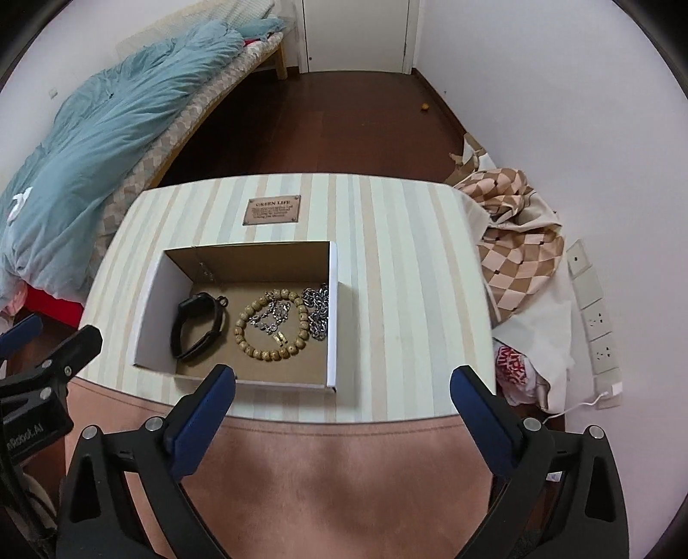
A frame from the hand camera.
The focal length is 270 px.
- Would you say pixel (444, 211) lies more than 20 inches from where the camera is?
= no
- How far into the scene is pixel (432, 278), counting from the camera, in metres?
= 0.285
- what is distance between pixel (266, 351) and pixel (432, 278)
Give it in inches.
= 7.6
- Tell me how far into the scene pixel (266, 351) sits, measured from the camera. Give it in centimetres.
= 24.4
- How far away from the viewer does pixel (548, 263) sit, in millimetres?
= 506
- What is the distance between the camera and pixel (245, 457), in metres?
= 0.204
